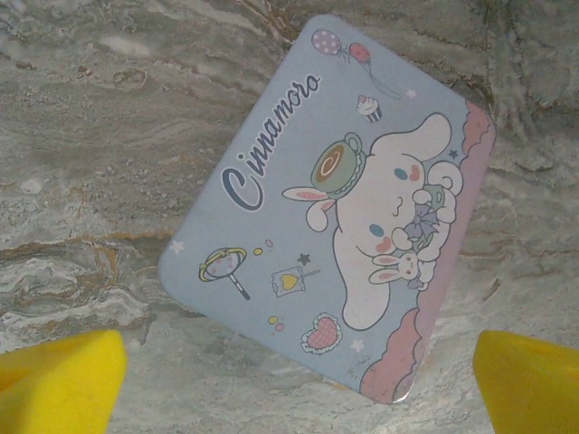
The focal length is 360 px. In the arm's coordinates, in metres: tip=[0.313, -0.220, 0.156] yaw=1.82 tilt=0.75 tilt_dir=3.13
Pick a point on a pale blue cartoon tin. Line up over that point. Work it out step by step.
Pale blue cartoon tin: pixel (334, 226)
Spot straight below the gripper: (264, 337)
Error right in the image ≈ 0.032 m
Error up in the image ≈ 0.051 m
Image right, in the arm's axes = (cos(yaw), sin(yaw)) = (cos(1.82), sin(1.82)) = (-0.247, 0.969)
Image up, in the arm's axes = (-sin(yaw), cos(yaw)) = (-0.969, -0.247)
Move = error right × image right + error up × image up = 0.032 × (-0.247, 0.969) + 0.051 × (-0.969, -0.247) = (-0.057, 0.018) m
Target = tip + move = (0.313, -0.220) + (-0.057, 0.018) = (0.256, -0.202) m
Length of the move = √((-0.057)² + 0.018²) = 0.060 m
Lined up already (within 0.02 m)? 0.060 ≥ 0.02, so no
